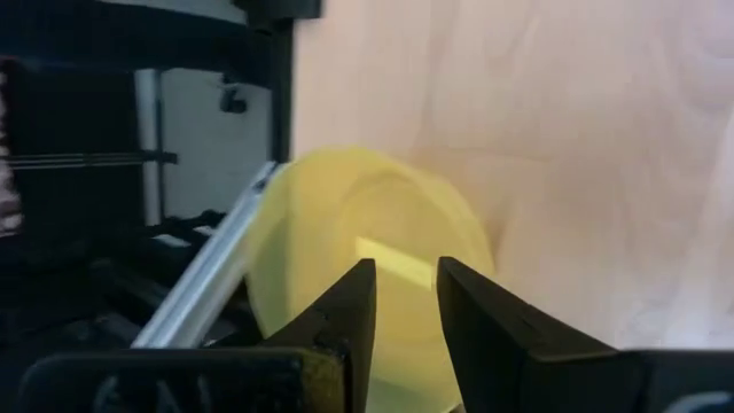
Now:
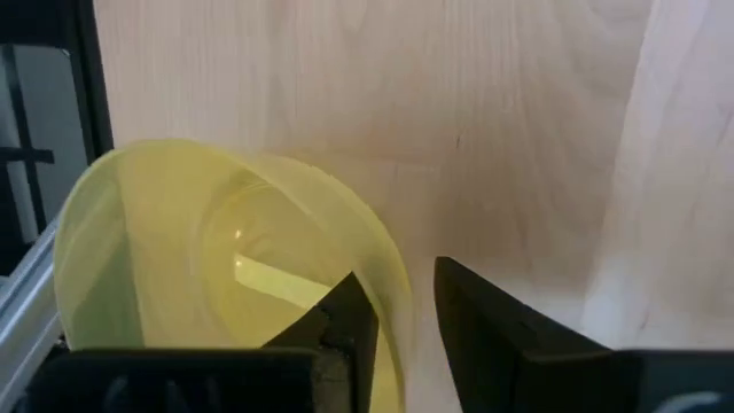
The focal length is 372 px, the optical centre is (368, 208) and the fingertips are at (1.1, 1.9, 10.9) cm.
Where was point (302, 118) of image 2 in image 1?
[445, 121]
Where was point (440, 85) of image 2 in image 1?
[568, 93]
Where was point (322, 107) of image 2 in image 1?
[464, 113]
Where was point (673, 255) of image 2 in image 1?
out of view
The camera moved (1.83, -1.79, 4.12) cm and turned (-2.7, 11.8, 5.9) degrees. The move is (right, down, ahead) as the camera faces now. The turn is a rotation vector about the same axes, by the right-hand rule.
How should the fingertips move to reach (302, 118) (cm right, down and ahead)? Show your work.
In image 1: (445, 121)
Lens distortion: small
With the camera's turn undone = (445, 121) rotated by (2.7, -11.8, -5.9) degrees = (358, 101)
Parallax in x = 358 - 302 = 56 px
Pixels from centre = 358 - 368 = -10 px
Depth = (focal length · move right - pixels from centre · move ahead) / parallax = (372 · 1.83 - (-10) · 4.12) / 56 = (680.76 - (-41.2)) / 56 = 721.96 / 56 = 12.9 cm
Right of the camera = (x - centre x) · depth / focal length = (302 - 368) · 12.9 / 372 = -2.3 cm
Down from the camera = (y - centre y) · depth / focal length = (118 - 208) · 12.9 / 372 = -3.1 cm
From the fingertips = (right, down, depth) - fingertips = (-2.3, -3.1, 12.9) - (1.1, 1.9, 10.9) = (-3.4, -5.0, 2.0) cm
Between the fingers? no
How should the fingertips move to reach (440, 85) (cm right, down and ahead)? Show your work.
In image 1: (568, 93)
Lens distortion: small
With the camera's turn undone = (568, 93) rotated by (2.7, -11.8, -5.9) degrees = (468, 68)
Parallax in x = 468 - 440 = 28 px
Pixels from centre = 468 - 368 = 100 px
Depth = (focal length · move right - pixels from centre · move ahead) / parallax = (372 · 1.83 - 100 · 4.12) / 28 = (680.76 - 412) / 28 = 268.76 / 28 = 9.6 cm
Right of the camera = (x - centre x) · depth / focal length = (440 - 368) · 9.6 / 372 = 1.9 cm
Down from the camera = (y - centre y) · depth / focal length = (85 - 208) · 9.6 / 372 = -3.2 cm
From the fingertips = (right, down, depth) - fingertips = (1.9, -3.2, 9.6) - (1.1, 1.9, 10.9) = (0.8, -5.1, -1.3) cm
Between the fingers? no
